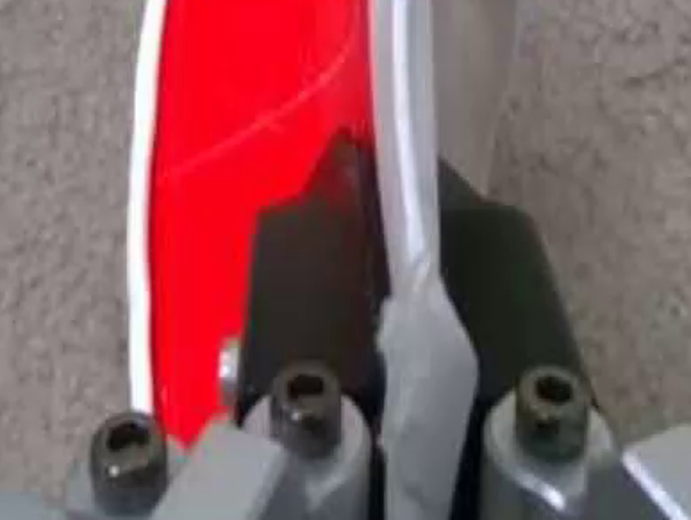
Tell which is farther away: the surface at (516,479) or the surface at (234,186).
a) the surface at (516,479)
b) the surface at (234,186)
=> b
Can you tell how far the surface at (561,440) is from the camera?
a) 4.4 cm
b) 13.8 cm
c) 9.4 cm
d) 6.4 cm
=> c
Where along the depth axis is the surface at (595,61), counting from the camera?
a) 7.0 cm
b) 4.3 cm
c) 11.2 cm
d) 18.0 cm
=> d
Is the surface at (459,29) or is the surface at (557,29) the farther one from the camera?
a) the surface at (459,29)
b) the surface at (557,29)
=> b
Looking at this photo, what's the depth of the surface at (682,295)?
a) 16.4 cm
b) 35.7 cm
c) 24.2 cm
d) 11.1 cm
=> a
